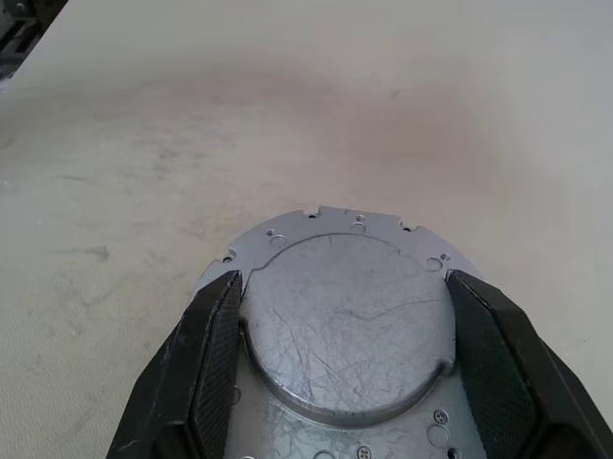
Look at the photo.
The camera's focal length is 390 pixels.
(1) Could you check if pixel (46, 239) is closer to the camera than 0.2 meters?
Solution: Yes.
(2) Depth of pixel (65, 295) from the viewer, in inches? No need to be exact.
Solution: Somewhere near 5 inches.
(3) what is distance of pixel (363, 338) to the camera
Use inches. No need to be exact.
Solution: It's 4 inches away.
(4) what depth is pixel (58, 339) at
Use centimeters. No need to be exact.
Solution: Depth: 13 centimeters.
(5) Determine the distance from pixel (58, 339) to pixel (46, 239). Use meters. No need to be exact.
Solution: Estimated: 0.05 meters.
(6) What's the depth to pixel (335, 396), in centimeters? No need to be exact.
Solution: 8 centimeters from the camera.
